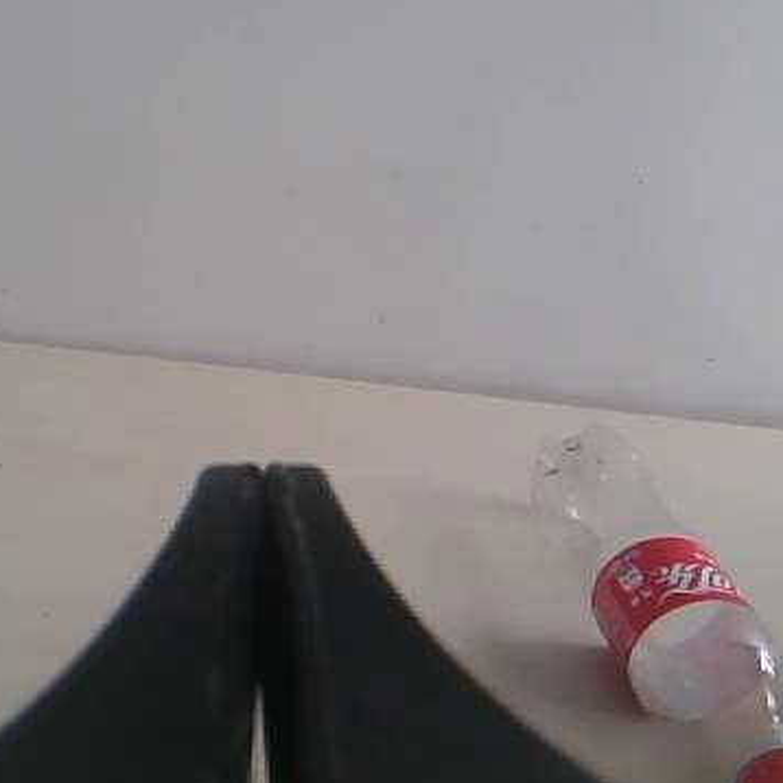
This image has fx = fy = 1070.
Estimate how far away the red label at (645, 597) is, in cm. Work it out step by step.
Real span ~ 5.6 cm
Endpoints: (599, 623), (717, 560)
Span in pixels = sqrt((717 - 599)**2 + (623 - 560)**2) = 134 px
Depth = focal length * real span / span in pixels = 1070 * 5.6 / 134 = 44.7 cm
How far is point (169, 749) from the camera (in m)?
0.07
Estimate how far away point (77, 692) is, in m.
0.07
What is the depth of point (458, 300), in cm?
72.0
